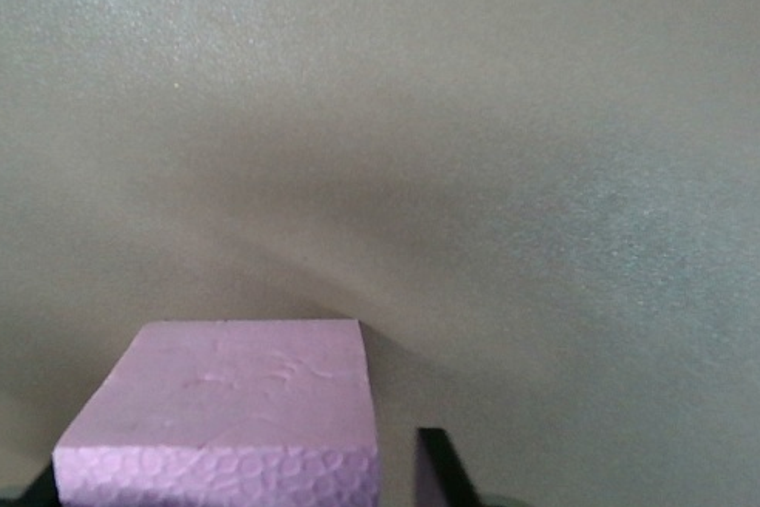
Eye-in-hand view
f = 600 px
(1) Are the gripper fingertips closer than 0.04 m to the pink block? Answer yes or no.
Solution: No.
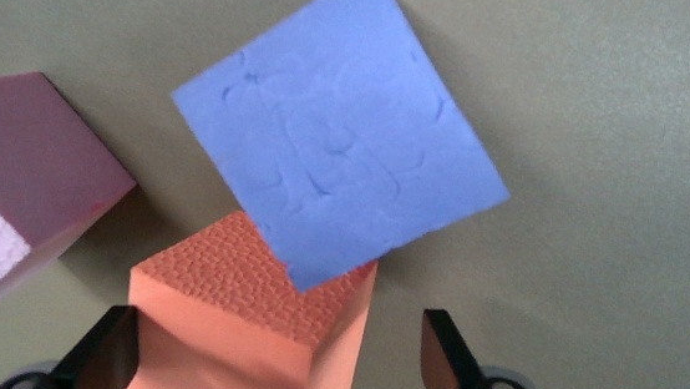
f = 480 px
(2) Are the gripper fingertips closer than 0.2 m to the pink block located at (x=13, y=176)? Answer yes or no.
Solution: Yes.
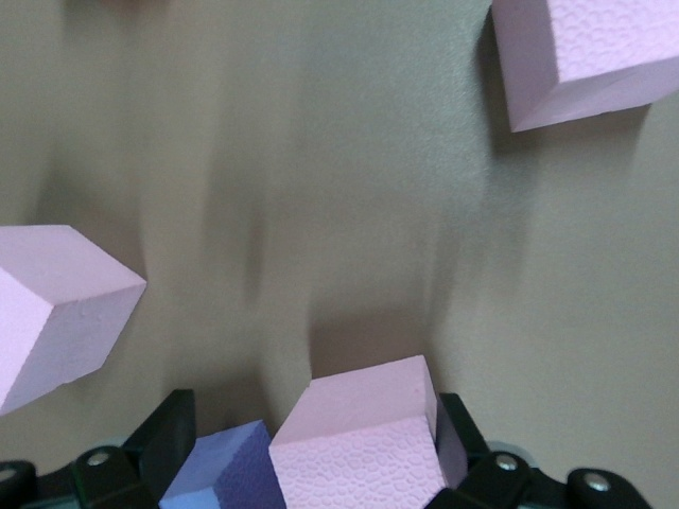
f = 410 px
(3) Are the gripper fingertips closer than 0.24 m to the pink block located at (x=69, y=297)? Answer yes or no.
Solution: Yes.
